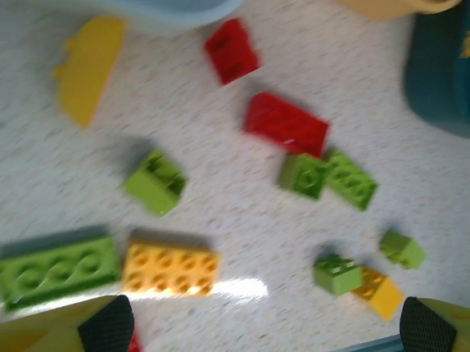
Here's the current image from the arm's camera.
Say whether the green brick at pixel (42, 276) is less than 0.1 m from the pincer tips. no
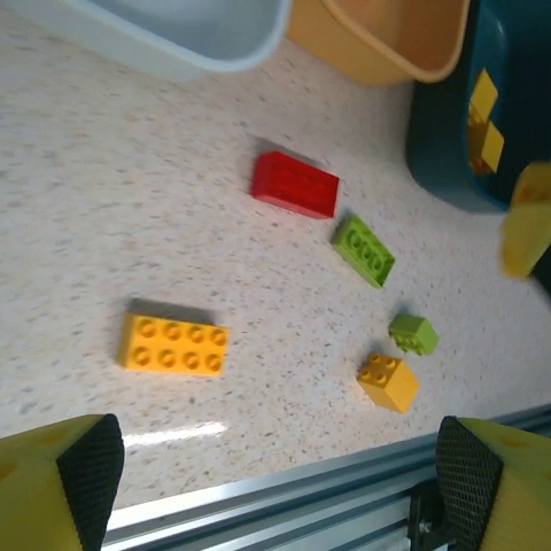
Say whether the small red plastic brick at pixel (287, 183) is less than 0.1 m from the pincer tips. no
